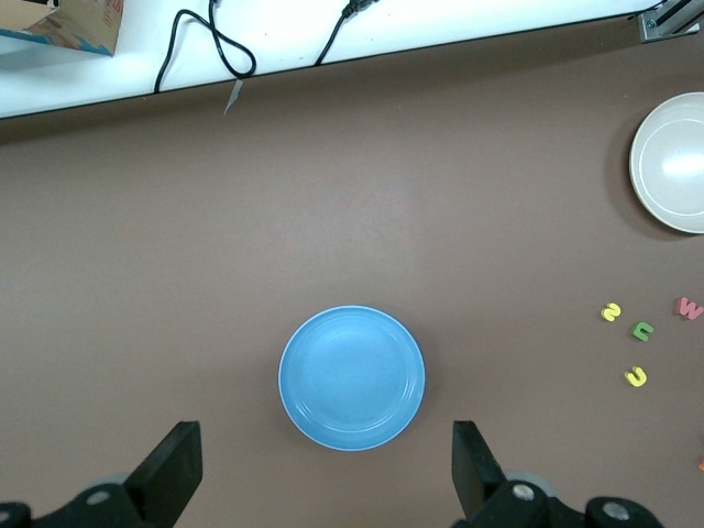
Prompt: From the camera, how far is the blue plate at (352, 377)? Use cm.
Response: 59.6 cm.

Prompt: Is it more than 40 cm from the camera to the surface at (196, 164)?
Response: Yes.

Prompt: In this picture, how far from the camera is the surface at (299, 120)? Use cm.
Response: 60.3 cm.

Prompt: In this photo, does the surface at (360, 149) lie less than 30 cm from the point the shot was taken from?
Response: No.

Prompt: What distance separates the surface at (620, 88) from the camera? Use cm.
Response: 61.2 cm.

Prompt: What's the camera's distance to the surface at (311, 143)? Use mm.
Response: 603 mm.

